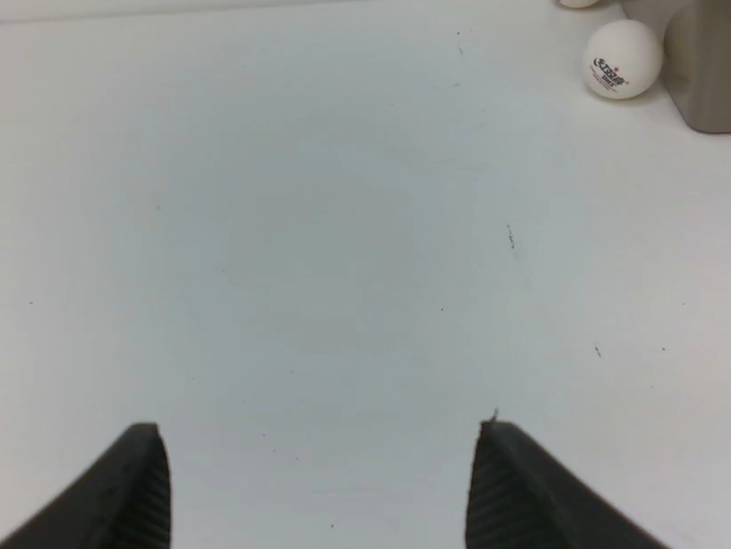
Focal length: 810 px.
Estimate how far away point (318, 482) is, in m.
0.272
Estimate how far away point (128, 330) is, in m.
0.332
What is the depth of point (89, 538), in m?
0.084
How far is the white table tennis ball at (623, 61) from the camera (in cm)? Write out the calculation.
Real span ≈ 3.9 cm
Endpoints: (623, 20), (623, 98)
Span in the image = 98 − 20 = 78 px
Distance = focal length × real span / span in the image = 810 × 3.9 / 78 = 40.5 cm
